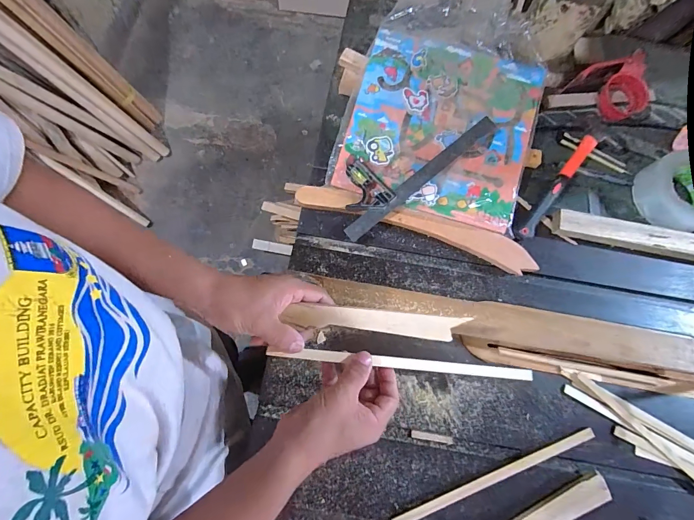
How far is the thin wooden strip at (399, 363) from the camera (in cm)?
39.7
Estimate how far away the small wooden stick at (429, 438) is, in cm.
50.1
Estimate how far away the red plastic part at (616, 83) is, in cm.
62.1
